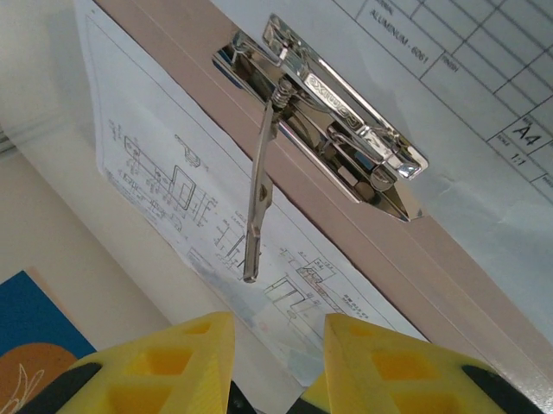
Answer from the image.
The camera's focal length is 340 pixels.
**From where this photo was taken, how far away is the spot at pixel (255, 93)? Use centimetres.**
14.5

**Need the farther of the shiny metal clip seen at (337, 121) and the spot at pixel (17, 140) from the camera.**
spot at pixel (17, 140)

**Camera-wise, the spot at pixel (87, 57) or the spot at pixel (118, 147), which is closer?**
spot at pixel (87, 57)

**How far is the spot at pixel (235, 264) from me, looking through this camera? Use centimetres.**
27.5

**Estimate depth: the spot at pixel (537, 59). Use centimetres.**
7.8

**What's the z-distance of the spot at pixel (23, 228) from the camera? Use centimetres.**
67.2

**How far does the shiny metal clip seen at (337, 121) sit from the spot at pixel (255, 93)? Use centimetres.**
4.1

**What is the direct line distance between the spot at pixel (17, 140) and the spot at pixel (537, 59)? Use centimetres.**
80.3

